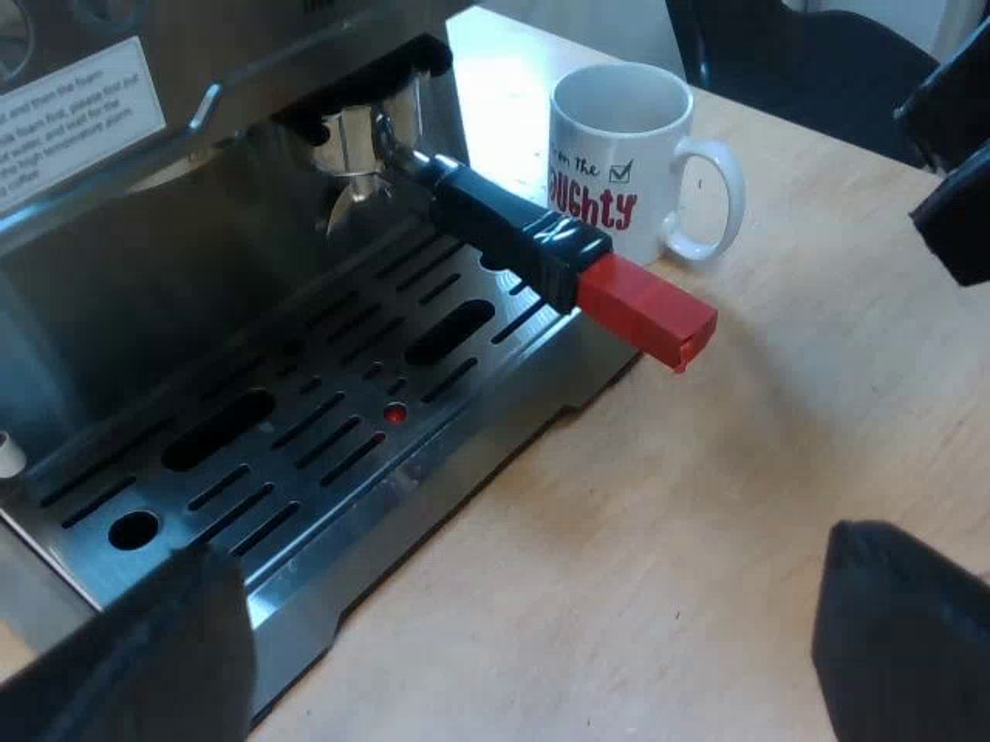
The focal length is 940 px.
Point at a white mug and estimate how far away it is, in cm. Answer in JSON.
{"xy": [624, 147], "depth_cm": 50.8}
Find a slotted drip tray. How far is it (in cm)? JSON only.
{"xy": [245, 459], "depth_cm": 39.9}
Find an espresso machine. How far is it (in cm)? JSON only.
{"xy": [269, 356], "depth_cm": 44.3}
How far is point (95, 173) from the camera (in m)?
0.231
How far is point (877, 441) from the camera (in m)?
0.480
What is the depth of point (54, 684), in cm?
8.3
